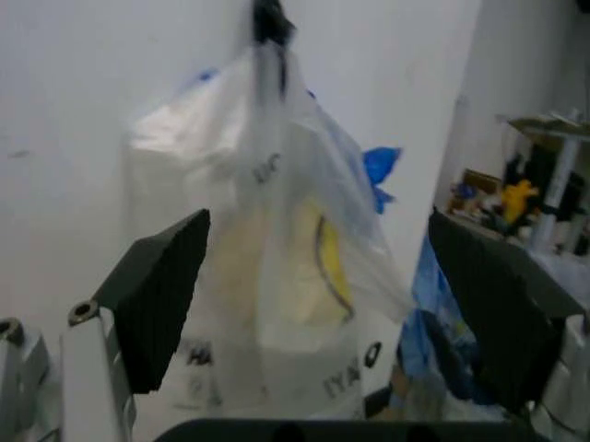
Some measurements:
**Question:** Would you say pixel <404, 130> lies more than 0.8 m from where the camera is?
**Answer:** no

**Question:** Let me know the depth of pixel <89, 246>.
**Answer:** Looks like 0.314 m.

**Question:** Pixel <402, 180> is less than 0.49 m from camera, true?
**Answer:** no

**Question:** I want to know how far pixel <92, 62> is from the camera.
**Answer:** 0.281 m, roughly.

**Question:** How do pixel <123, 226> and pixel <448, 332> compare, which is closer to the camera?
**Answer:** Should be pixel <123, 226>.

